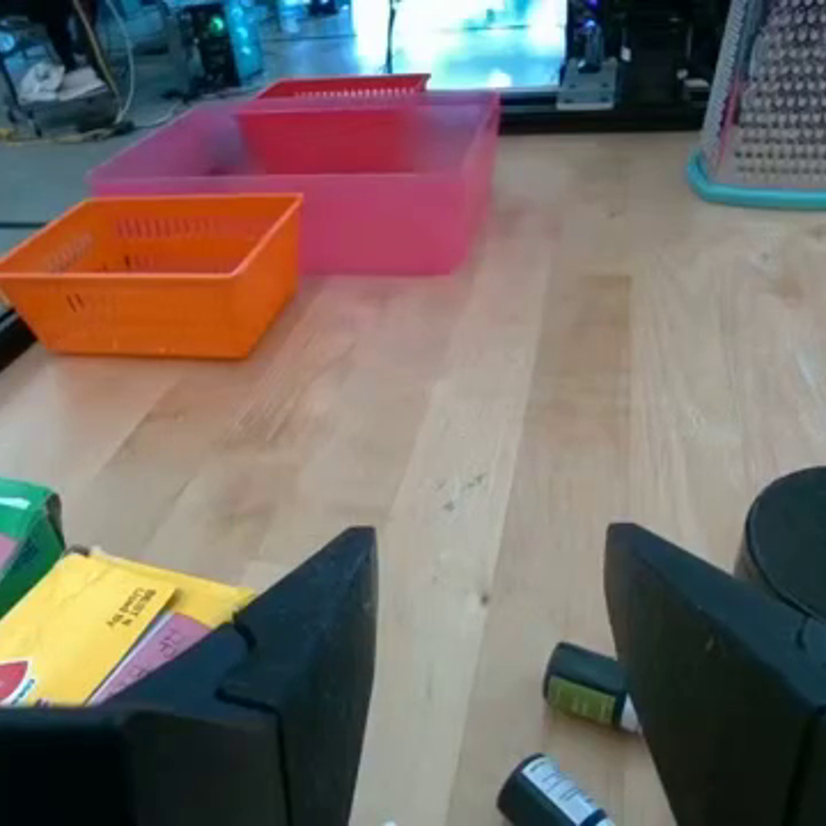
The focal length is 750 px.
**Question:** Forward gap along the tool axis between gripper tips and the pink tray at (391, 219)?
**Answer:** About 365 mm.

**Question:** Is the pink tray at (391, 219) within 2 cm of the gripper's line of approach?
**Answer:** No

